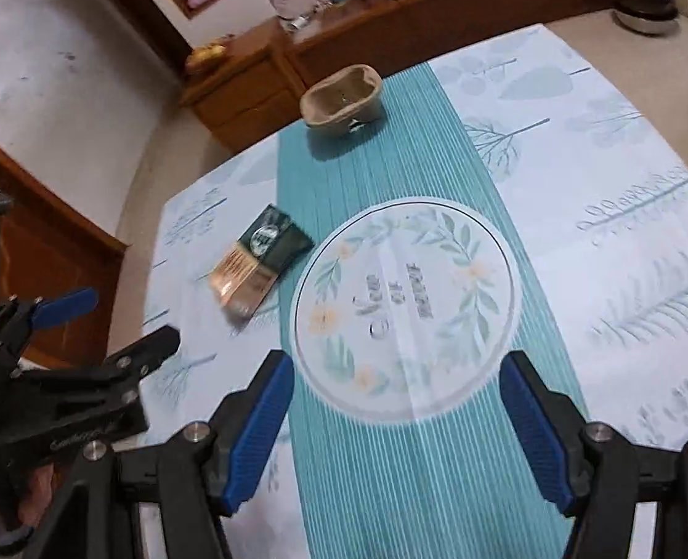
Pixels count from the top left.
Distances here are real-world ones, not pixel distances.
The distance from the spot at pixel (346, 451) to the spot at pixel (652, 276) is 26.7 centimetres.
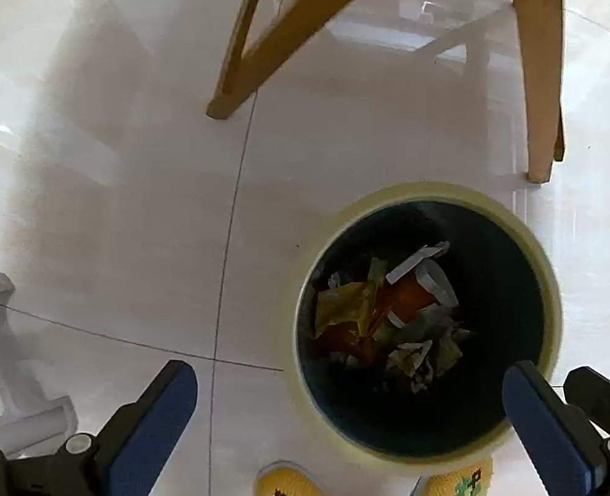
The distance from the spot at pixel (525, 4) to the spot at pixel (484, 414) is 33.9 centimetres.
